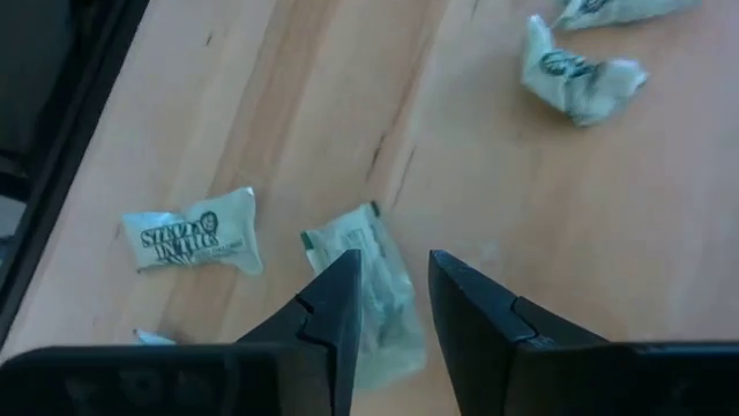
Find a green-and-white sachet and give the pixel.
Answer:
[368, 277]

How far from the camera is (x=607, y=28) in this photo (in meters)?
0.126

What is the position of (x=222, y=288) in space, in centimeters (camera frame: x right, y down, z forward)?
(-5.4, 3.1, 14.1)

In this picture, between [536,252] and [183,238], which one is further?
[183,238]

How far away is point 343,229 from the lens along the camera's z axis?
0.131 meters

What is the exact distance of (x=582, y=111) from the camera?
0.114m

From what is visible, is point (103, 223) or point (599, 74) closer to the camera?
point (599, 74)

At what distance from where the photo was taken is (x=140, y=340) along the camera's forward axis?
0.445ft

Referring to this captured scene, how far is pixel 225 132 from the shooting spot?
0.505 ft

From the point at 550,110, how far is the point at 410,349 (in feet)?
0.301

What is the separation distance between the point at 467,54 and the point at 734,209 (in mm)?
94

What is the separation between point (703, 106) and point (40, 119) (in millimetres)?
269

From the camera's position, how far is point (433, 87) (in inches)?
5.39

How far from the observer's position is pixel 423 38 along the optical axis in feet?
0.463

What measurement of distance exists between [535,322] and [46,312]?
0.190m

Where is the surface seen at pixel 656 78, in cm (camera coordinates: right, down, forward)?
(9.3, -4.1, 12.0)

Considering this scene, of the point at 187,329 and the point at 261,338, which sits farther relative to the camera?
the point at 187,329

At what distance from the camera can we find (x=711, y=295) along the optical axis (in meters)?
0.106
